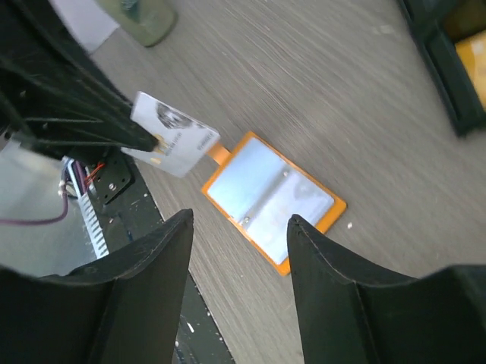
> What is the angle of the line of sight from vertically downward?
30°
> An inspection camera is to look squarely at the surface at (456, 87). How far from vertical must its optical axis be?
53°
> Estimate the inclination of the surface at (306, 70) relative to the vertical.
90°
